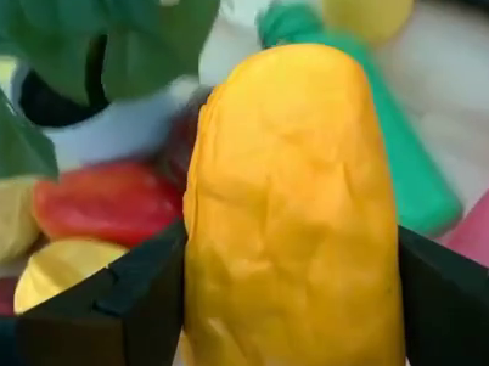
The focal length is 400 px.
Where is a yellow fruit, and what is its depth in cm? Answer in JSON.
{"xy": [293, 322], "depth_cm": 7.7}
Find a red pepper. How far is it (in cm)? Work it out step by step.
Position in the image: (113, 203)
Opposite edges: (108, 163), (108, 241)
Size in pixels = 241 − 163 = 78 px
Physical size ≈ 5.2 cm
Depth = focal length × physical size ÷ size in pixels = 400 × 5.2 ÷ 78 = 26.7 cm
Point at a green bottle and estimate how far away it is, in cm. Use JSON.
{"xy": [430, 204], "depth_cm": 20.1}
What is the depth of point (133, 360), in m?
0.06
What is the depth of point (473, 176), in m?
0.26
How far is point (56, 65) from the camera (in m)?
0.14
